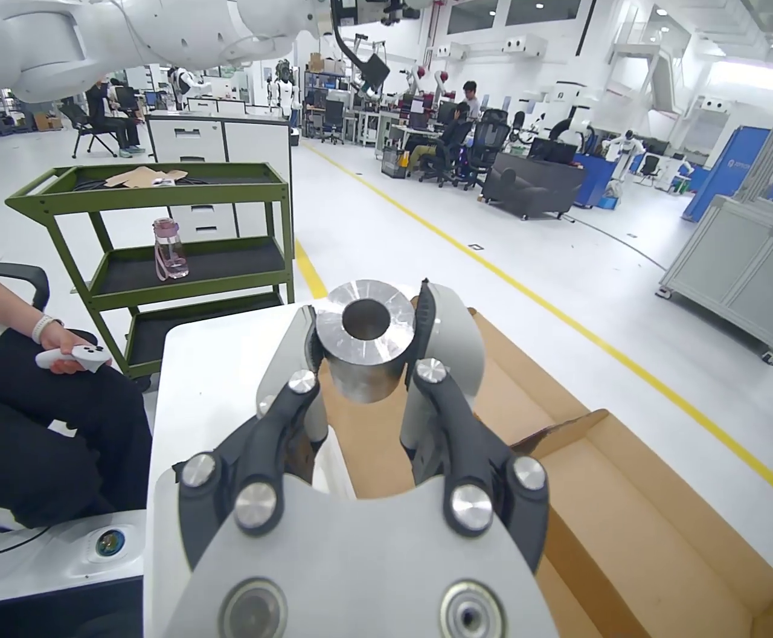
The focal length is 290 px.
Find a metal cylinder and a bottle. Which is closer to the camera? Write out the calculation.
Metal cylinder: pixel (352, 353), depth: about 10.4 cm
Bottle: pixel (170, 255), depth: about 103.4 cm
Depths: 10.4 < 103.4
Closer: metal cylinder
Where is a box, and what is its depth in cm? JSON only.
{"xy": [640, 559], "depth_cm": 29.2}
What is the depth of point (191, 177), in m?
1.026
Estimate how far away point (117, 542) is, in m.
0.473
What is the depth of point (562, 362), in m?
1.399
